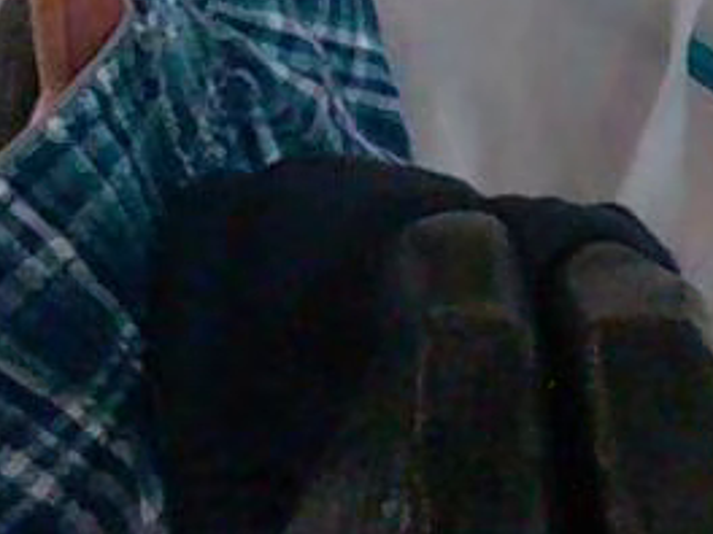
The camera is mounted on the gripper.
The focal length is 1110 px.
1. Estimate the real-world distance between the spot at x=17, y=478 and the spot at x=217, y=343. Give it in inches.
0.9 in.
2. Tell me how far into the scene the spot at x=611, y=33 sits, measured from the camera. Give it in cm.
27.3 cm.
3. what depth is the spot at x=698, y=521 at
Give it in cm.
6.0 cm.
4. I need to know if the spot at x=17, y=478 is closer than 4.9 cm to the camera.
No.
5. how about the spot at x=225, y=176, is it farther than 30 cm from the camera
No.
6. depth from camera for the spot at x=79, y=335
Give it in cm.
11.7 cm.
